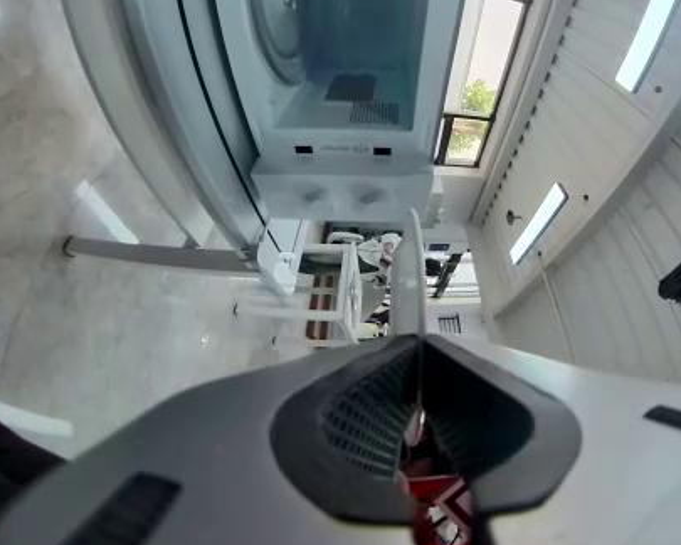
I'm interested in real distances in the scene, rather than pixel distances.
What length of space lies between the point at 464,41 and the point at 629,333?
3.364 meters

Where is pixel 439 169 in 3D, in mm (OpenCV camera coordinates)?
(1449, -1533, 3364)

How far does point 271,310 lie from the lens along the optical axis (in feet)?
5.185

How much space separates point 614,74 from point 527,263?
230.7 cm

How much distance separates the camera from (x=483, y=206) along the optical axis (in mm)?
3695

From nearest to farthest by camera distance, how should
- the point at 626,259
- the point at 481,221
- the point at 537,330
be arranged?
the point at 626,259 < the point at 537,330 < the point at 481,221

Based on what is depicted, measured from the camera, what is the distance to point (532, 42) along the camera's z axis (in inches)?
57.11

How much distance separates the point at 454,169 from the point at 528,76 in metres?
1.734

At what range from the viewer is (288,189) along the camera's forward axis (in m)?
0.330

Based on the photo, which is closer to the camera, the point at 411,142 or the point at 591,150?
the point at 411,142

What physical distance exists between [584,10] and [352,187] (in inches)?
121.32

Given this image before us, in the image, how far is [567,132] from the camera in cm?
156.8

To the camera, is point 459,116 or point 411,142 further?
point 459,116

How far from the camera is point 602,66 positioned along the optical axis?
0.886 m

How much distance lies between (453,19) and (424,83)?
7.0 centimetres

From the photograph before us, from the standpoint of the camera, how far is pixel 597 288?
1.461 m

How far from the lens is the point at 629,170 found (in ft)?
2.777

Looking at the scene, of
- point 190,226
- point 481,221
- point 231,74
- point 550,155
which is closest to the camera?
point 231,74

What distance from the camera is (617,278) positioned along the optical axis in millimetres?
1235

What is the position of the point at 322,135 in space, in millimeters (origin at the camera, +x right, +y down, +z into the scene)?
(-29, -162, 283)

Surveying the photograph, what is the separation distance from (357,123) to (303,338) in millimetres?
2071

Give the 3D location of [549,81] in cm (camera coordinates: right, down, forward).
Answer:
(222.9, -206.2, 163.6)

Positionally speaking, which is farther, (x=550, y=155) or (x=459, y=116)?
(x=459, y=116)
